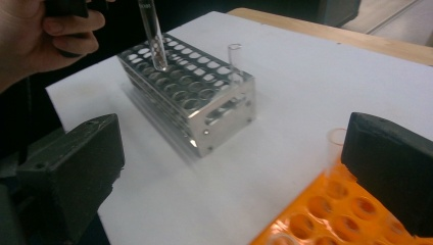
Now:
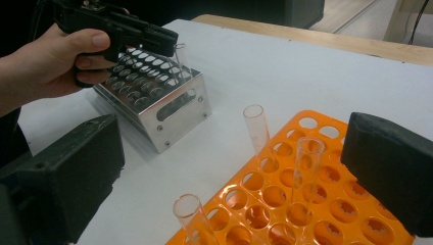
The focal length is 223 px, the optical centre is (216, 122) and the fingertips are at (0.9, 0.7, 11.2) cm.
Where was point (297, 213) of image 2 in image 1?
out of view
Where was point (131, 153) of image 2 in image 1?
[171, 155]
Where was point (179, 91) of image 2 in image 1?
[229, 94]
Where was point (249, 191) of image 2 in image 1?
[317, 219]
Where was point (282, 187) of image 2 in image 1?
[354, 218]
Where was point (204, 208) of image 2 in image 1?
[265, 231]
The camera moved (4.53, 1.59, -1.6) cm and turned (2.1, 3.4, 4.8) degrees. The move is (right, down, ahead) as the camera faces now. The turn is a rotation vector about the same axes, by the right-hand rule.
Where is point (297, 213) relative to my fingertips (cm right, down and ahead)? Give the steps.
In image 1: out of view, so can't triangulate
Estimated depth ≈ 16.6 cm
Right of the camera = (x - centre x) · depth / focal length = (297 - 216) · 16.6 / 223 = 6.0 cm
Down from the camera = (y - centre y) · depth / focal length = (213 - 122) · 16.6 / 223 = 6.8 cm
From the fingertips = (right, down, depth) - fingertips = (6.0, 6.8, 16.6) - (0.9, 0.7, 11.2) = (5.1, 6.1, 5.4) cm
Between the fingers? no
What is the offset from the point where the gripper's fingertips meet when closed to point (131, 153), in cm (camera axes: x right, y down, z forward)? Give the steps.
In image 1: (171, 155)
Lens distortion: small
Without the rotation = (171, 155) rotated by (-2.1, -3.4, -4.8) degrees = (160, 168)
Disparity in x = 160 - 131 = 29 px
Pixels from centre = 160 - 216 = -56 px
Depth = (focal length · move right - pixels from centre · move ahead) / disparity = (223 · 4.53 - (-56) · (-1.6)) / 29 = (1010.19 - 89.6) / 29 = 920.59 / 29 = 31.7 cm
Right of the camera = (x - centre x) · depth / focal length = (131 - 216) · 31.7 / 223 = -12.1 cm
Down from the camera = (y - centre y) · depth / focal length = (153 - 122) · 31.7 / 223 = 4.4 cm
From the fingertips = (right, down, depth) - fingertips = (-12.1, 4.4, 31.7) - (0.9, 0.7, 11.2) = (-13.0, 3.7, 20.5) cm
Between the fingers? no
